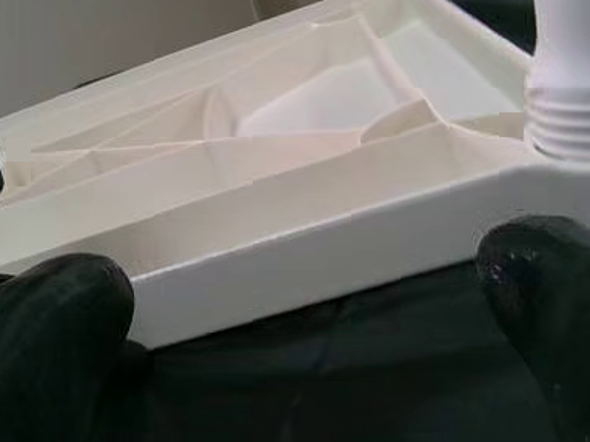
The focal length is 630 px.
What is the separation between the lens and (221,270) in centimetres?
23.3

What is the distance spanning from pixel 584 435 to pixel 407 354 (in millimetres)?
131

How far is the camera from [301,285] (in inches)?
9.28

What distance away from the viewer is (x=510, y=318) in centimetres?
9.5

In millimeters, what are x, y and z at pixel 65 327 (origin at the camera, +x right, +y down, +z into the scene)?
(-28, 13, 75)

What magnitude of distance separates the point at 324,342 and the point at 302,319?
0.047ft

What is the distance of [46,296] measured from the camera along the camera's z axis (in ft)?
0.250

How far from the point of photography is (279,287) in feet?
0.774

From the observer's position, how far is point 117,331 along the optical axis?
0.303 ft

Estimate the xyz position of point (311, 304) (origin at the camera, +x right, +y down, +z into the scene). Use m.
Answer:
(0.006, 0.032, 0.241)

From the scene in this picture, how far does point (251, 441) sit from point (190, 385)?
3.5cm

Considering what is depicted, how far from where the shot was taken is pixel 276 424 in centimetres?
20.1

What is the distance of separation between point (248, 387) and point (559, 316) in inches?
5.90

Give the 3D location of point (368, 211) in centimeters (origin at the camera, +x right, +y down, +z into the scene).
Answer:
(2.6, -0.3, 22.2)

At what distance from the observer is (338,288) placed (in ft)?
0.772

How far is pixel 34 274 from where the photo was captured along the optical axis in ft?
0.277
